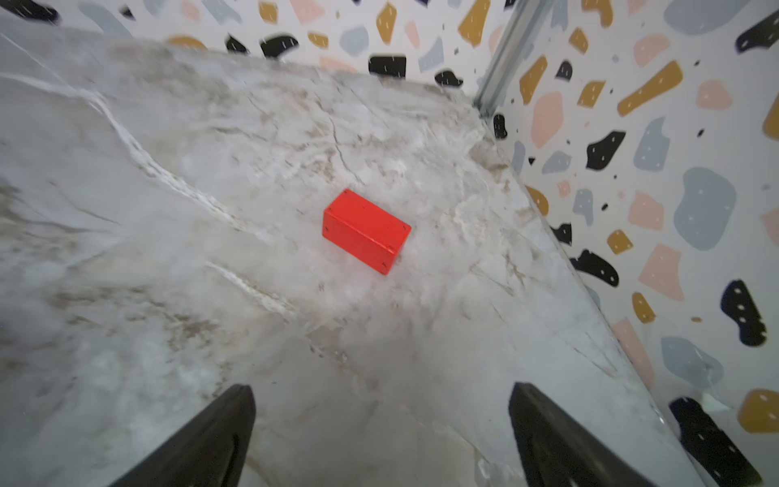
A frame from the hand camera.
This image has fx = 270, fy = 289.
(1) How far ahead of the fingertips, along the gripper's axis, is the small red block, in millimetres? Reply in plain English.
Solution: 109mm ahead.
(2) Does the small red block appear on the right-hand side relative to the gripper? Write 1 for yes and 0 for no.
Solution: 0
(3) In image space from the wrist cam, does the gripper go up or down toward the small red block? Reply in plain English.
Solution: Move up in the image.
